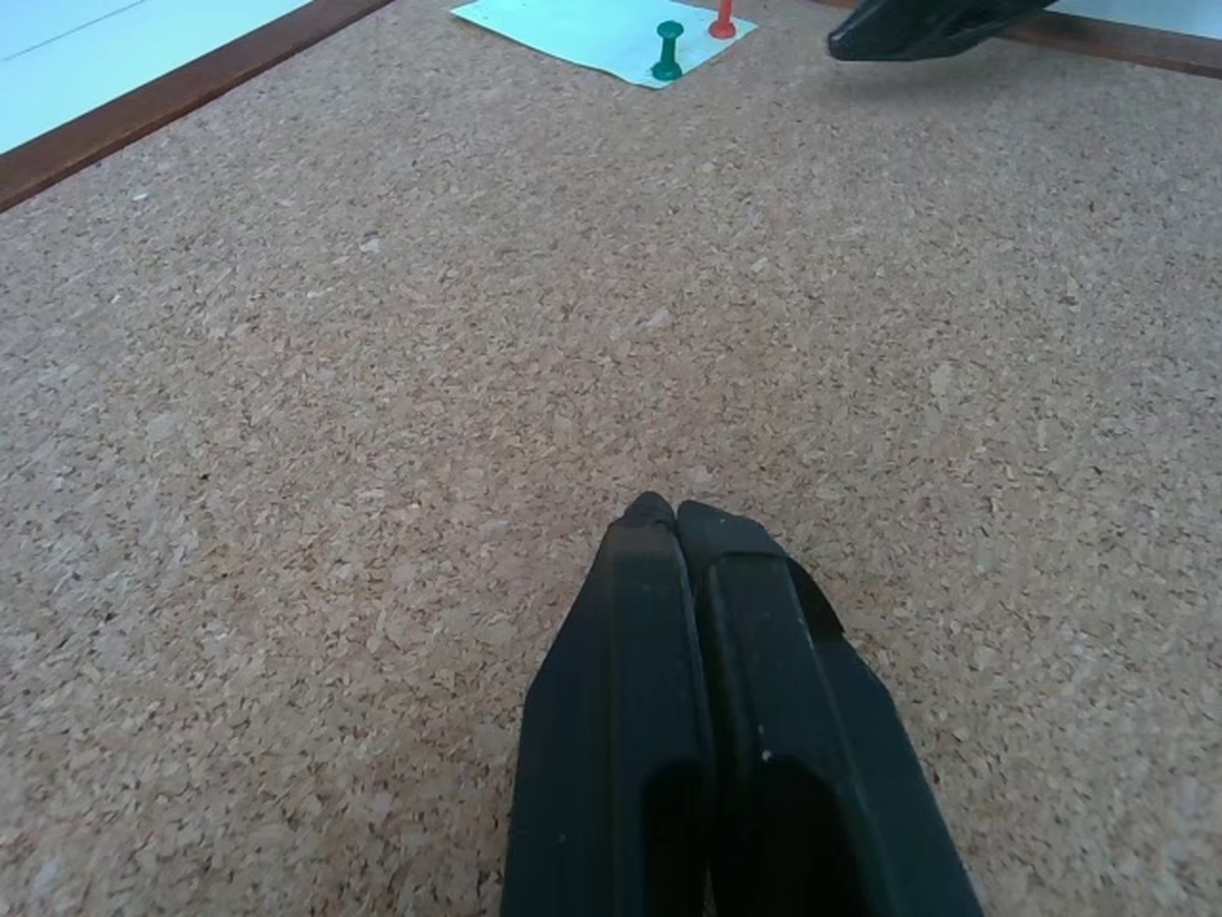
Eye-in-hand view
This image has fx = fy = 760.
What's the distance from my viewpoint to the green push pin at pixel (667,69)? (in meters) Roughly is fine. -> The camera is 0.19 metres from the green push pin at pixel (667,69).
